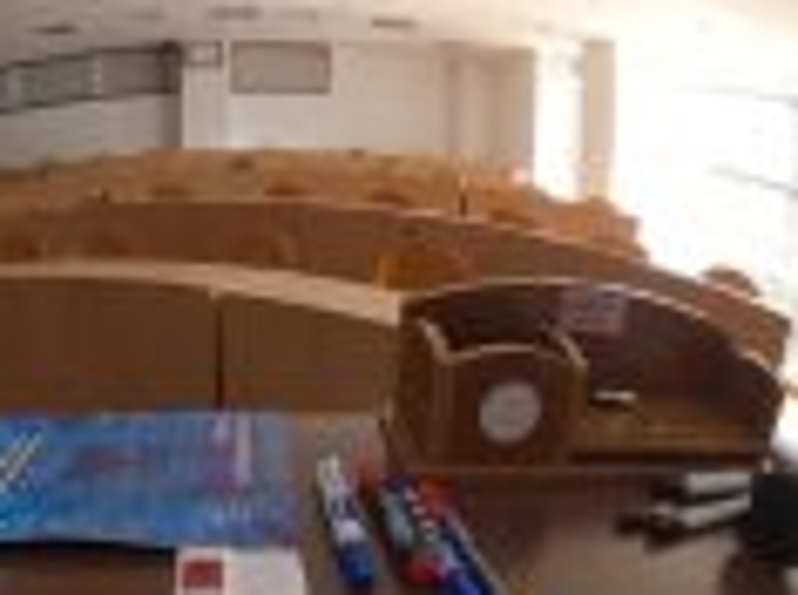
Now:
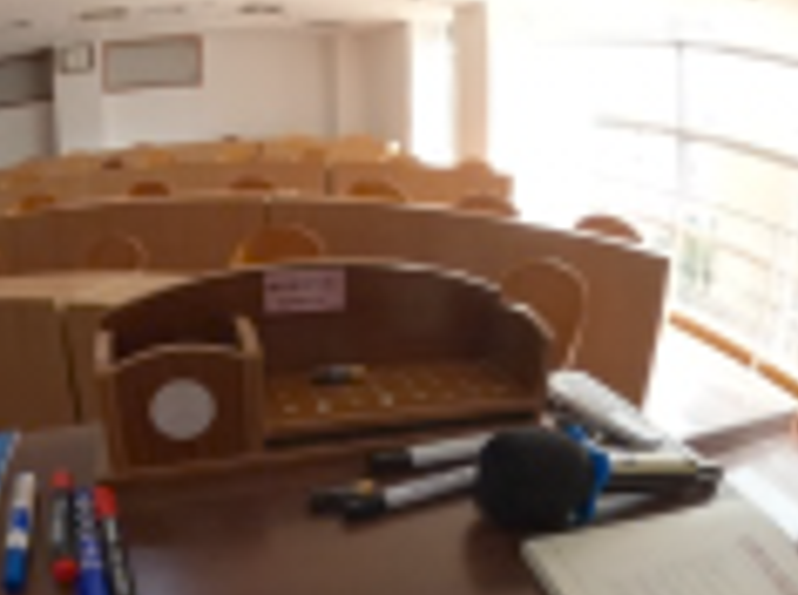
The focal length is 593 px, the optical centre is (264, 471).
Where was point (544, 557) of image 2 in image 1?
out of view
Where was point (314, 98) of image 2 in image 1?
[439, 118]
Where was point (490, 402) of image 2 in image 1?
[734, 441]
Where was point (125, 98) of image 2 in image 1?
[251, 99]
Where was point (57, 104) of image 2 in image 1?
[182, 98]
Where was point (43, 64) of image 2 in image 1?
[168, 57]
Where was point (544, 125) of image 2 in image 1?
[663, 168]
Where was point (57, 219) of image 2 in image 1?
[194, 211]
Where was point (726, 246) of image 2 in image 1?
out of view
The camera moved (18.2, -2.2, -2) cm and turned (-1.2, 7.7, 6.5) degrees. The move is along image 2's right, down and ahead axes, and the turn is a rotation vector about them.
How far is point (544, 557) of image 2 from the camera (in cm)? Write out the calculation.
Same point in image 1: out of view, so can't triangulate
Depth by eye ≈ 36.5 cm
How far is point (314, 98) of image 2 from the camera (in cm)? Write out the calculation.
Same point in image 1: (439, 118)
Lens distortion: too large to triangulate
Depth by eye ≈ 596.1 cm
